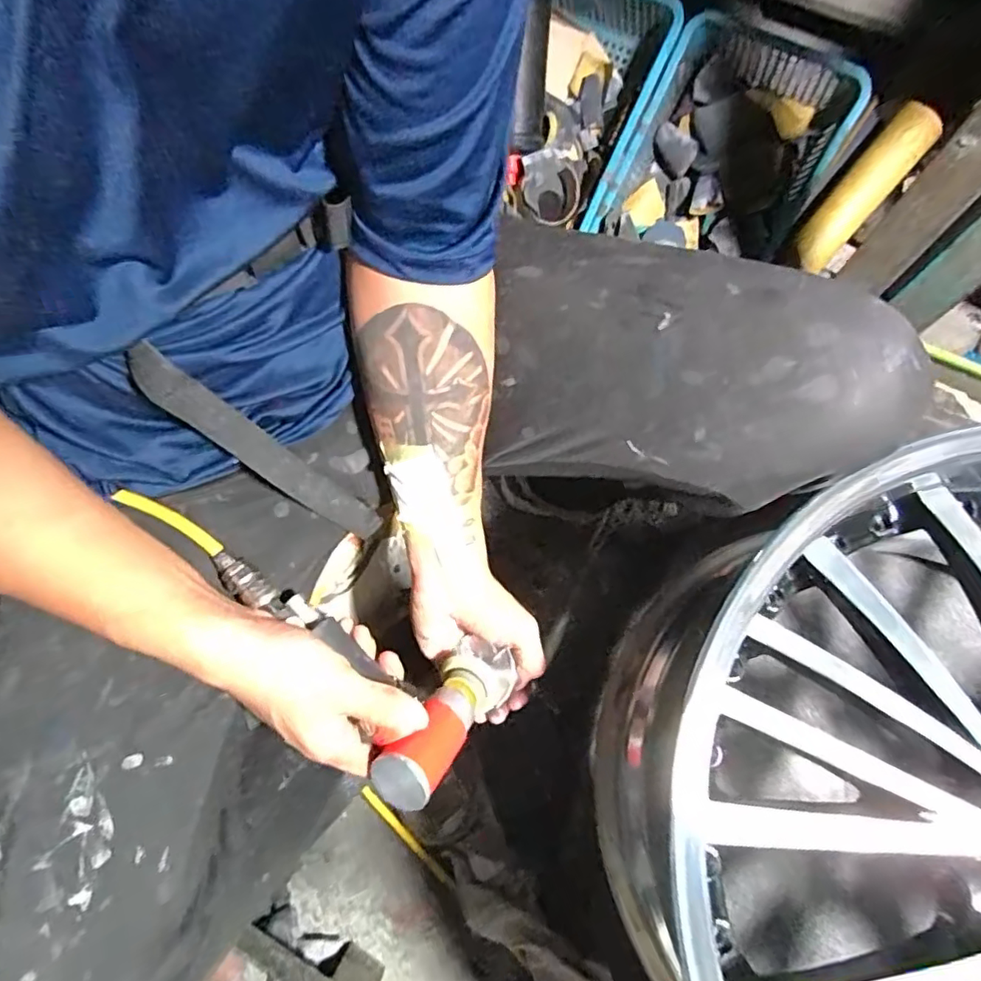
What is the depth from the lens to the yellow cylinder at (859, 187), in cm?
72.0
